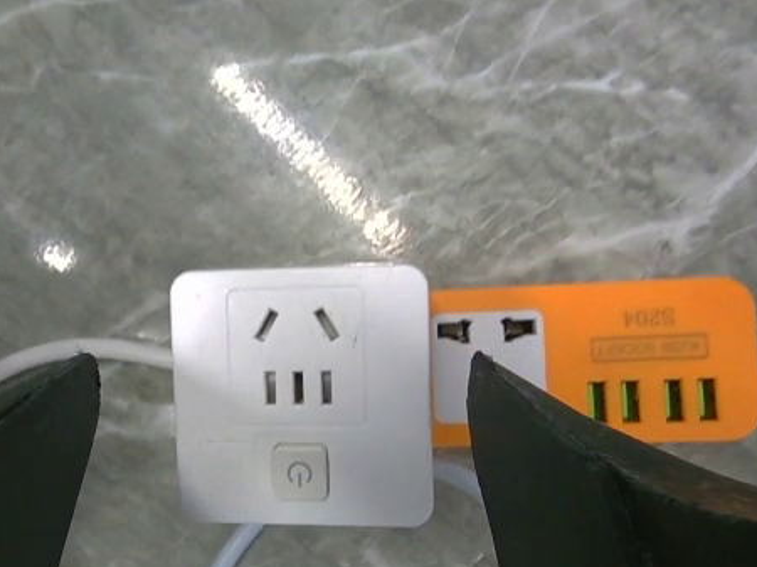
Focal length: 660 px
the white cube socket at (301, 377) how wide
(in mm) I'd put it at 57 mm.
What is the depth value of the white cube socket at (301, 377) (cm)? Somewhere near 14.9 cm.
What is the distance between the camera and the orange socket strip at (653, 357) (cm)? Depth: 19.6 cm.
